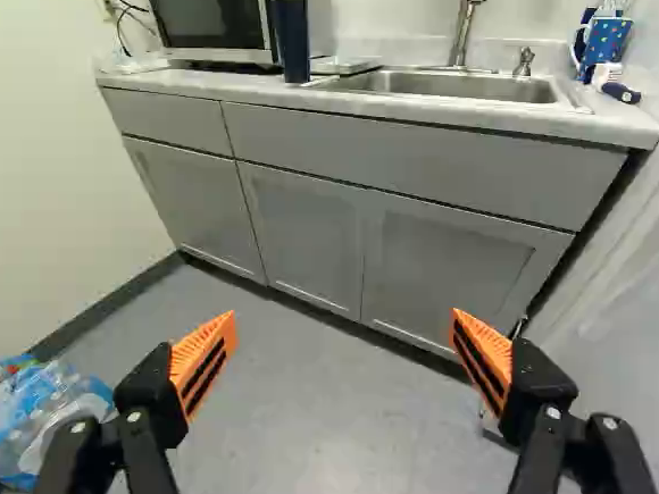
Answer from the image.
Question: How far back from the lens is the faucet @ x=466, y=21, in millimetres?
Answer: about 727 mm

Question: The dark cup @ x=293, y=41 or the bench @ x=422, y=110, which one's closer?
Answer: the bench

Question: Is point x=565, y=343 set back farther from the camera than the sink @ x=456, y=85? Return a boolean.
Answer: false

